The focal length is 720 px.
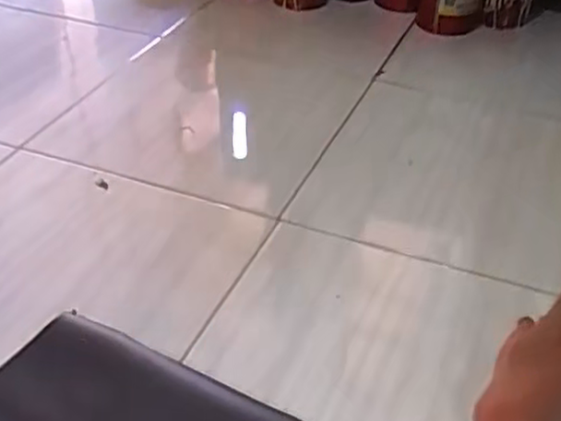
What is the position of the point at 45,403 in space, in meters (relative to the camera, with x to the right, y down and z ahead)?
(-0.215, 0.177, 0.661)

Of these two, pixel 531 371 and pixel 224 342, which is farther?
pixel 224 342

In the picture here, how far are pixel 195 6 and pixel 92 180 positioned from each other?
0.75m

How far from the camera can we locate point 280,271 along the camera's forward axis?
83.2 cm

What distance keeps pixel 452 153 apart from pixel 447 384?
15.04 inches

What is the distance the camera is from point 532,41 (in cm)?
133.8

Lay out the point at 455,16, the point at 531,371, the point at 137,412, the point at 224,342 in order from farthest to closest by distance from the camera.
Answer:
the point at 455,16
the point at 224,342
the point at 137,412
the point at 531,371

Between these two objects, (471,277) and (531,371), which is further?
(471,277)

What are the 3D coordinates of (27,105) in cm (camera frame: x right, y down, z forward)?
(-43.9, -18.1, 125.7)

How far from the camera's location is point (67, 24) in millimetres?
1530

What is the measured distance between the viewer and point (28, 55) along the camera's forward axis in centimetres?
127.3

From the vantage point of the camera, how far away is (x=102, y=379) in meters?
0.68

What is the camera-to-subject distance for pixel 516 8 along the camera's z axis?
133.7 cm

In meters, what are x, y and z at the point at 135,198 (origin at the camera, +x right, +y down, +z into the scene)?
(-0.193, -0.015, 0.959)

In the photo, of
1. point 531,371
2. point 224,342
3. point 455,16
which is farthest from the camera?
point 455,16

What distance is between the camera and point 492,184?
0.96 metres

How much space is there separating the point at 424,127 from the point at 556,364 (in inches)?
20.99

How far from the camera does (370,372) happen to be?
70.7 centimetres

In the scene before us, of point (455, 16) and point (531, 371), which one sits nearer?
point (531, 371)

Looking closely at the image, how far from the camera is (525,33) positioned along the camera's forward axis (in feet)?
4.46

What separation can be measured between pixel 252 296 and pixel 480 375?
10.25 inches

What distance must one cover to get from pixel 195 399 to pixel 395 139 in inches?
19.26

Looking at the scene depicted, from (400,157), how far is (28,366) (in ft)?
1.77
